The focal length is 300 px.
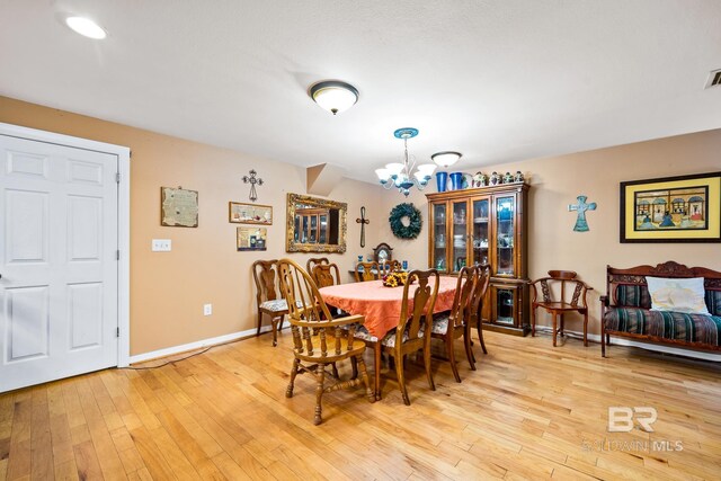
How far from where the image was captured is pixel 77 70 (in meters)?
2.03

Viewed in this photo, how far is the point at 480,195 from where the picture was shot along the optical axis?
13.9 ft

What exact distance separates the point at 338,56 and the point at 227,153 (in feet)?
7.62

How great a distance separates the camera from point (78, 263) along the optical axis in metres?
2.67

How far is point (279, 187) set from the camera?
4.17 metres

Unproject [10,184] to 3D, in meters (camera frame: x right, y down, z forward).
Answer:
(-2.74, -0.44, 2.38)

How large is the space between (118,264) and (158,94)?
1.61 meters

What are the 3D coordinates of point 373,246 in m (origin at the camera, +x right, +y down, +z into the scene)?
(0.24, 0.10, 5.64)

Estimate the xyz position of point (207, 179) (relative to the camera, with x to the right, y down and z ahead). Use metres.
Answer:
(-1.76, -0.70, 3.49)

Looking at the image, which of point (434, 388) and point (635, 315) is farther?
point (635, 315)

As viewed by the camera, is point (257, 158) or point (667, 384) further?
point (257, 158)

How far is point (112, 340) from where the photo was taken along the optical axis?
2826mm

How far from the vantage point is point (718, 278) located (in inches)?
117

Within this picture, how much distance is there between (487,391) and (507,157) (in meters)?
2.92

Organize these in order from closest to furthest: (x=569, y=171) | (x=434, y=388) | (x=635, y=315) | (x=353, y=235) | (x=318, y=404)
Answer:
(x=318, y=404), (x=434, y=388), (x=635, y=315), (x=569, y=171), (x=353, y=235)

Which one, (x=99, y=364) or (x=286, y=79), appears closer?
(x=286, y=79)

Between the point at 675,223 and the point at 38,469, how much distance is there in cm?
547

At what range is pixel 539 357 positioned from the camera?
10.2 feet

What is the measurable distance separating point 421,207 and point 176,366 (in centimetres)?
405

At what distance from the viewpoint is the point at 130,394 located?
92.0 inches

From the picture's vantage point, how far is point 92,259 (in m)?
2.73

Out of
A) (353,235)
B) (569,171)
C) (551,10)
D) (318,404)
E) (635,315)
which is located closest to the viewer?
(551,10)

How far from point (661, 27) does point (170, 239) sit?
4096mm
